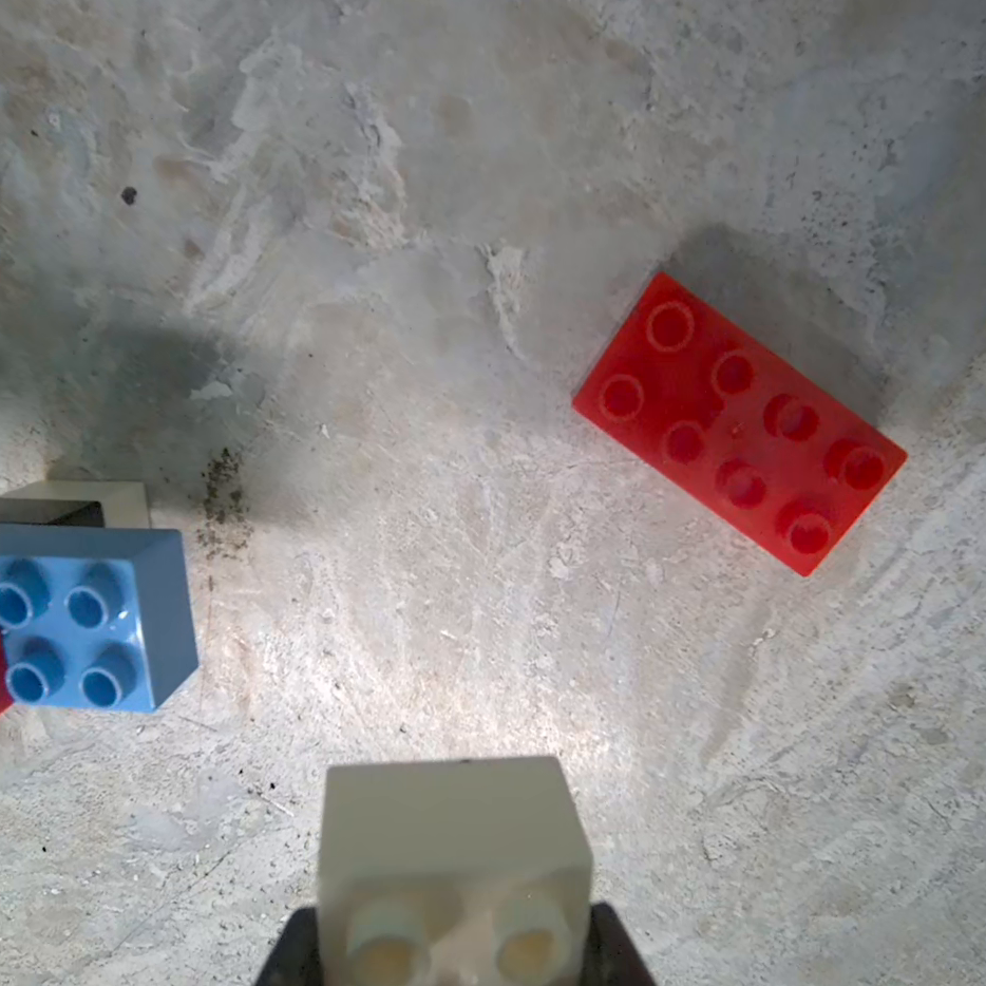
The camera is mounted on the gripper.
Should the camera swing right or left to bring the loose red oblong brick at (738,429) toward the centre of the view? right
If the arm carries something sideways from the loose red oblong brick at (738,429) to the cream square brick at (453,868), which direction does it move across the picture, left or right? left
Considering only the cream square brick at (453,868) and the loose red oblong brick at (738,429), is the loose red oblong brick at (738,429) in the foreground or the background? the background
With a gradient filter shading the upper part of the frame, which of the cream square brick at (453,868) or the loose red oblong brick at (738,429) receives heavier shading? the loose red oblong brick
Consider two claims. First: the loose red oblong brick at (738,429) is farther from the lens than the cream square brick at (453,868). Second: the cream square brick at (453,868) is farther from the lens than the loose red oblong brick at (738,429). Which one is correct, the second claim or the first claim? the first claim
